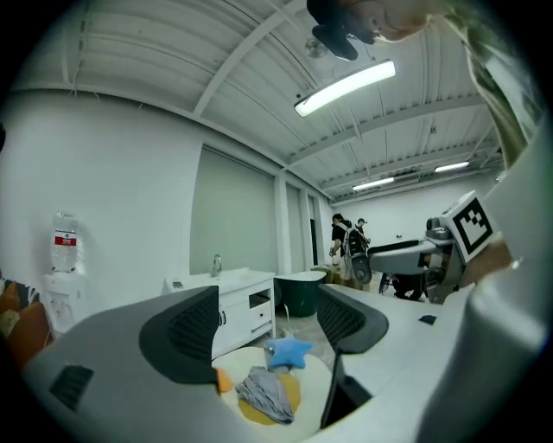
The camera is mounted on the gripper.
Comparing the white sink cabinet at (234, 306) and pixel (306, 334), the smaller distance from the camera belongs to the white sink cabinet at (234, 306).
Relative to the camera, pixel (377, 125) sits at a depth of 5 ft.
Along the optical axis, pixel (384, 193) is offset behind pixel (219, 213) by 6 ft.
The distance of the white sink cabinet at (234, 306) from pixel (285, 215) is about 6 ft.
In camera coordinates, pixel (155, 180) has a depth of 3 ft.
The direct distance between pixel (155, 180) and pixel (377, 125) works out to 10 ft.
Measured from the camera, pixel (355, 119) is 4 ft away.
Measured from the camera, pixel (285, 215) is 8 ft away.
